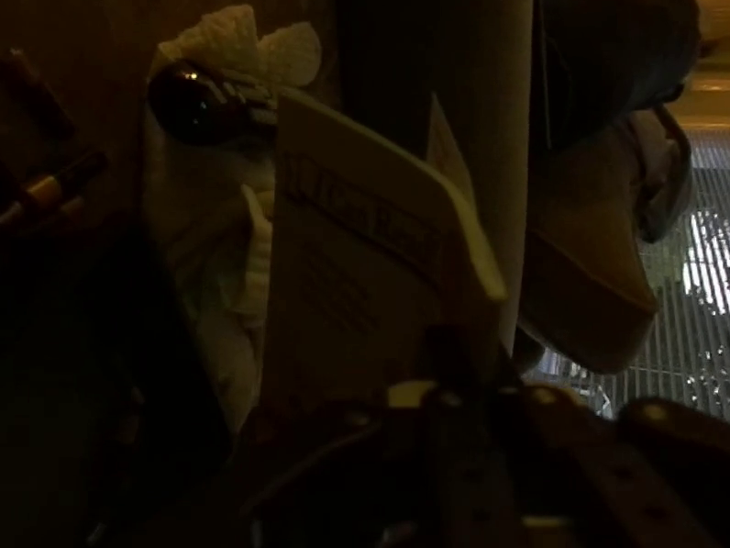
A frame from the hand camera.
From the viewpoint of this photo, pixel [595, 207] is 912 millimetres away.
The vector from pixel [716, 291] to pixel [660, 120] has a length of 752 millimetres.
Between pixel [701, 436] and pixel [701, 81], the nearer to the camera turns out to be pixel [701, 436].
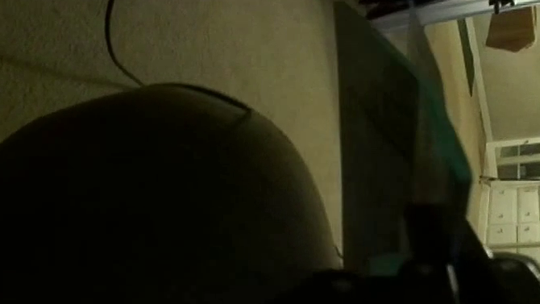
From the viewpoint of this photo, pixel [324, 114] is 2296 millimetres away.
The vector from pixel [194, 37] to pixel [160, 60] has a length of 168 millimetres.
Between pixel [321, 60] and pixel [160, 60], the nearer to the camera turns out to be pixel [160, 60].
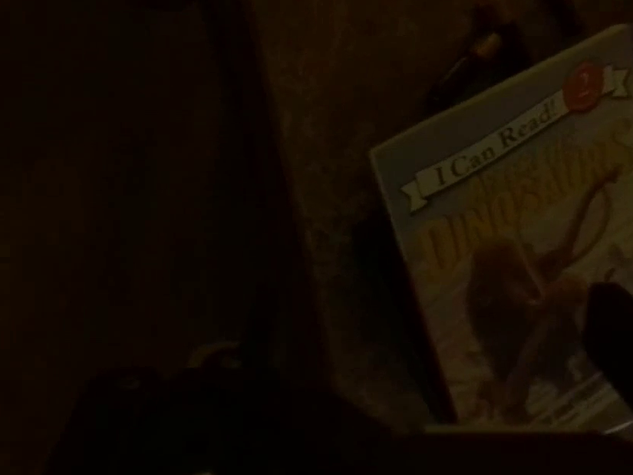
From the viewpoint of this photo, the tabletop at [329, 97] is 300 millimetres away.
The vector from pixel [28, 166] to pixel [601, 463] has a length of 865 millimetres.
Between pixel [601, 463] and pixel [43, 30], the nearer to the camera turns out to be pixel [601, 463].
